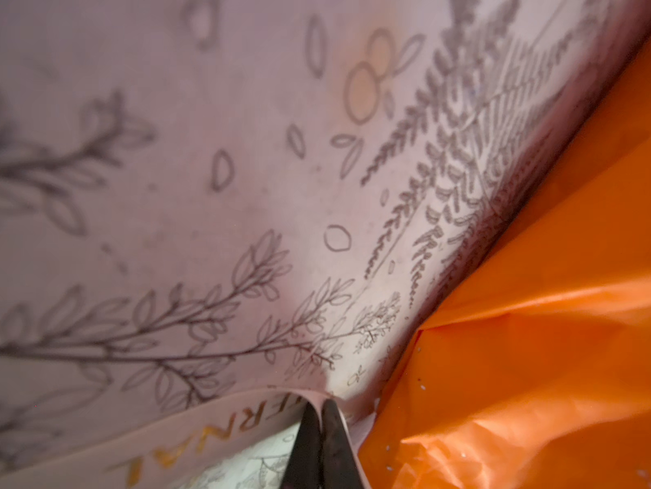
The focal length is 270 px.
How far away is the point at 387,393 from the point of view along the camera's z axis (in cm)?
13.6

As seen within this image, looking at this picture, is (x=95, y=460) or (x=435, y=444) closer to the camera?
(x=95, y=460)

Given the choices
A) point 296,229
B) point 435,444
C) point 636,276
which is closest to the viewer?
point 296,229

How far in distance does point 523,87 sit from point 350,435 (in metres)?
0.152

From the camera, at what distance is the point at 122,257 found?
36 mm

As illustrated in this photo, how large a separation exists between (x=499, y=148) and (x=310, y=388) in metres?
0.100

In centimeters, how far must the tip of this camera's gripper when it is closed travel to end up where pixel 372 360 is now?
3.1

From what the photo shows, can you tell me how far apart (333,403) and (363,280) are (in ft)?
0.131

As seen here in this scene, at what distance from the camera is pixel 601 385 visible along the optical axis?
0.084m

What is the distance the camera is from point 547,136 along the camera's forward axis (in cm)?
12.0

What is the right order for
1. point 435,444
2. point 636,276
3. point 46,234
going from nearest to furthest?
1. point 46,234
2. point 636,276
3. point 435,444

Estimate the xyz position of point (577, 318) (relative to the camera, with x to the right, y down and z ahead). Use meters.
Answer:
(0.084, 0.023, 0.091)

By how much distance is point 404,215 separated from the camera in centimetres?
7.6

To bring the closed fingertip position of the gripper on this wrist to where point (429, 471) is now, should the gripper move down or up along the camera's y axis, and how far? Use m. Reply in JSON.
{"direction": "down", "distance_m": 0.027}

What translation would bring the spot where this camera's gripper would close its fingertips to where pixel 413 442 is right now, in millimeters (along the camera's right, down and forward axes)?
(37, 17, 11)

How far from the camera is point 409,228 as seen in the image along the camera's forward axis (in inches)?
3.23

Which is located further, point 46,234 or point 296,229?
point 296,229

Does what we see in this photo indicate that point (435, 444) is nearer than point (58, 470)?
No

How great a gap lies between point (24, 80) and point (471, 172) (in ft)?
0.330

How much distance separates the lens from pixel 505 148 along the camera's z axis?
99 millimetres

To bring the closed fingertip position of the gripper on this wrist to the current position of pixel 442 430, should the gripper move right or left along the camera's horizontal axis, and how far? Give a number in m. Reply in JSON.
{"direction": "right", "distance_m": 0.045}

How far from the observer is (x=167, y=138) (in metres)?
0.033

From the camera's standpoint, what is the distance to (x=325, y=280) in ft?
0.218

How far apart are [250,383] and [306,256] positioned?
0.033 meters

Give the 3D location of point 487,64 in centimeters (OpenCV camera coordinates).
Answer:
(4.0, -4.1, 6.9)

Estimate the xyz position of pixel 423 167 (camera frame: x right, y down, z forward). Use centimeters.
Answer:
(2.5, -1.8, 7.2)
